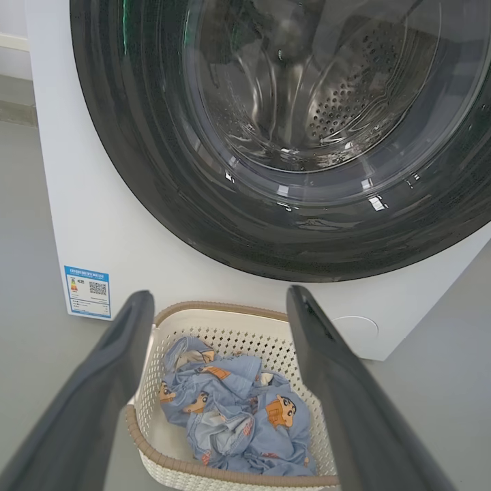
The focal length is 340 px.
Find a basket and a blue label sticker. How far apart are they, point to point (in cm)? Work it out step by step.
Basket: at (241, 329), depth ≈ 50.4 cm
Blue label sticker: at (86, 281), depth ≈ 49.7 cm
Offset in the image plane ≈ 24.0 cm
Depth offset = 50.4 - 49.7 = 0.7 cm
Straight-line distance = √(offset in the image plane² + depth offset²) = √(24.0² + 0.7²) = 24.0 cm
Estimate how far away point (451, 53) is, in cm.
32.1
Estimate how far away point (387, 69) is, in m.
0.36
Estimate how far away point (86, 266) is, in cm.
47.9
